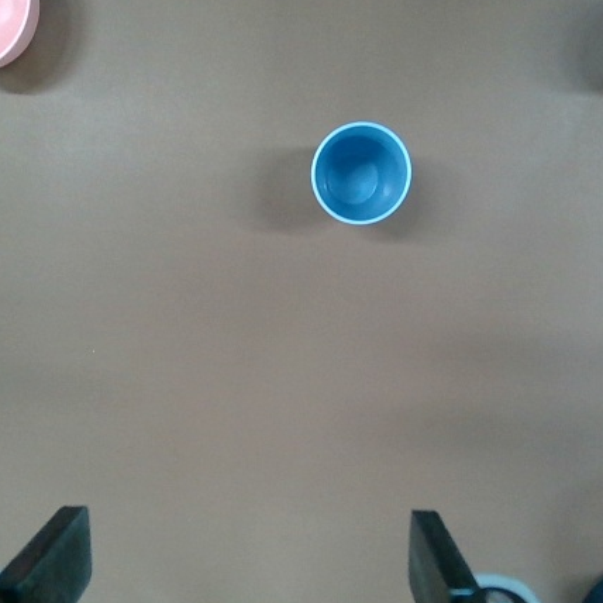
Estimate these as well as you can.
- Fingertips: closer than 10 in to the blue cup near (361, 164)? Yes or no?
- No
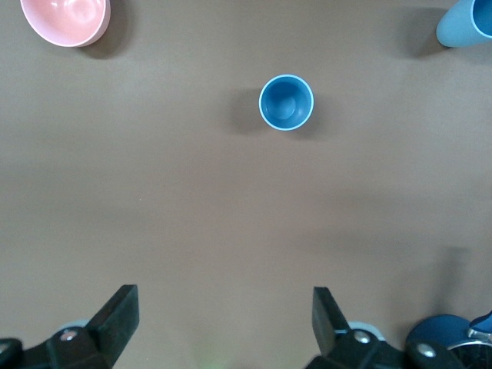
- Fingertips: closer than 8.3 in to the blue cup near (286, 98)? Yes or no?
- No
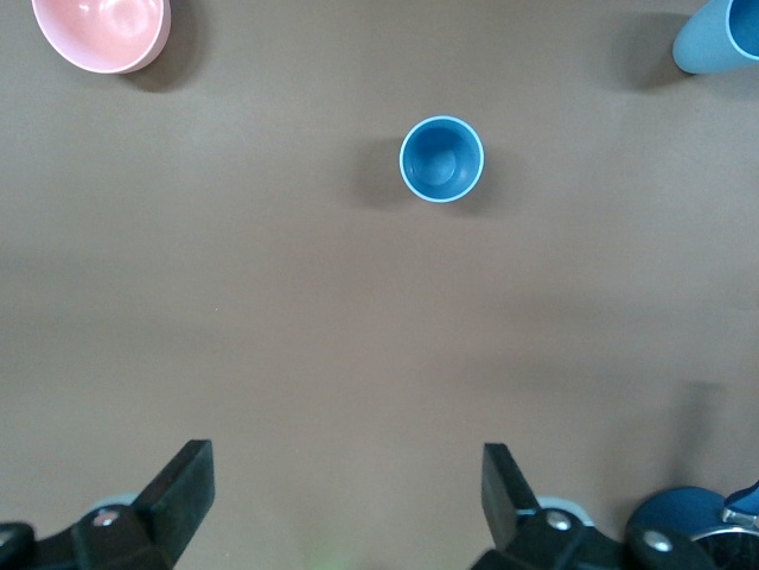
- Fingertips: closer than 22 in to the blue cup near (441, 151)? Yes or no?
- Yes
